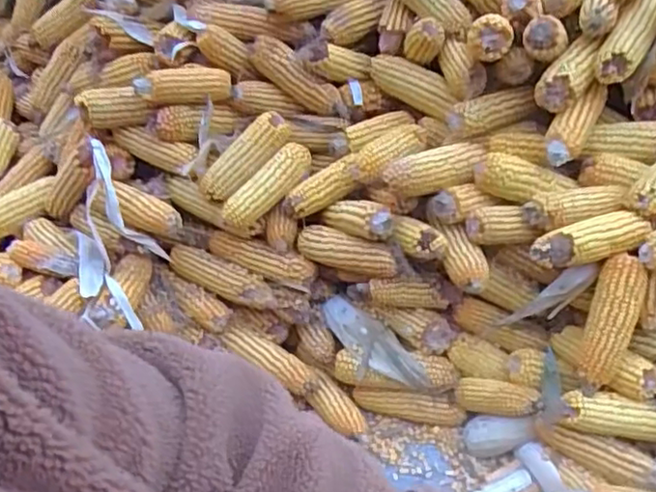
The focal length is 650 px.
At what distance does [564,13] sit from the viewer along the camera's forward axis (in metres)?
0.808

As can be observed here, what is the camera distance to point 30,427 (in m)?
0.204

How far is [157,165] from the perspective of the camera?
892mm

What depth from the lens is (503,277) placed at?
2.830 feet

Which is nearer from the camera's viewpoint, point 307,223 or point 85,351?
point 85,351

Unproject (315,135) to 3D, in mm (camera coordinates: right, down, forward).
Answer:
(-18, -150, 893)

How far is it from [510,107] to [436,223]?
183 millimetres

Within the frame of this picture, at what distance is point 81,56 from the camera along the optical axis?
3.109 feet

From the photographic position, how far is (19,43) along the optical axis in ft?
3.469

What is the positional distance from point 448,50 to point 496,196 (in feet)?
0.691

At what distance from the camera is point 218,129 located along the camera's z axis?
903 millimetres

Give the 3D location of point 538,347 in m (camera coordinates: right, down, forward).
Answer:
(0.279, 0.136, 0.864)

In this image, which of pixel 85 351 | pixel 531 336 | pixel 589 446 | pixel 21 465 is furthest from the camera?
pixel 531 336

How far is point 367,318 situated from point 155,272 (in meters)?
0.308

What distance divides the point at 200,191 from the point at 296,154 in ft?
0.451

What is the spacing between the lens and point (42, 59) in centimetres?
104.0

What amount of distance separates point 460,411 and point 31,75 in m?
0.840

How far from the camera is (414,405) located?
0.884 m

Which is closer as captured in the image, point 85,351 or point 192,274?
point 85,351

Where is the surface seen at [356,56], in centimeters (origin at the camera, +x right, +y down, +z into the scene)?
(3.8, -25.1, 87.8)

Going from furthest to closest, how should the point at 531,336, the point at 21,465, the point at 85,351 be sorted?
the point at 531,336
the point at 85,351
the point at 21,465

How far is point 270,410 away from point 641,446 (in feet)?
2.171

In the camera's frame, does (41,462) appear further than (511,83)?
No
